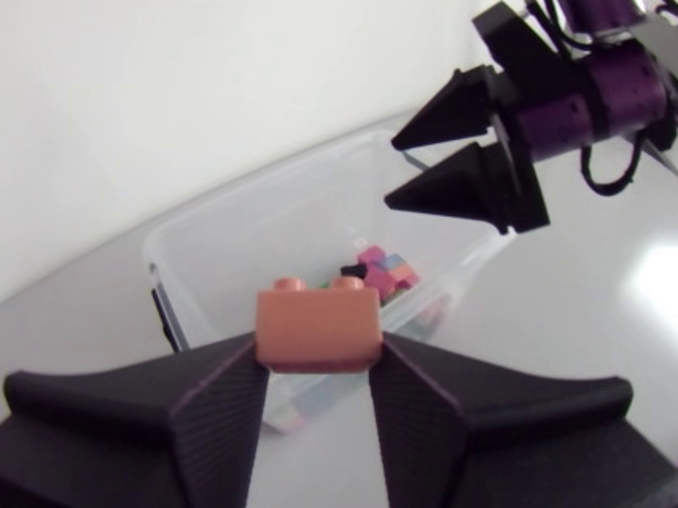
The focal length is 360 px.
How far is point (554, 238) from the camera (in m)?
0.477
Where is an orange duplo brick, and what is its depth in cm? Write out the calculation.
Pixel: (317, 324)
Edge pixels: (257, 325), (379, 325)
Apparent span = 379 − 257 = 122 px
Physical span ≈ 3.2 cm
Distance from the camera = focal length × physical span / apparent span = 360 × 3.2 / 122 = 9.4 cm
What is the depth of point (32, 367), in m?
0.394
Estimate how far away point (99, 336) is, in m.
0.431
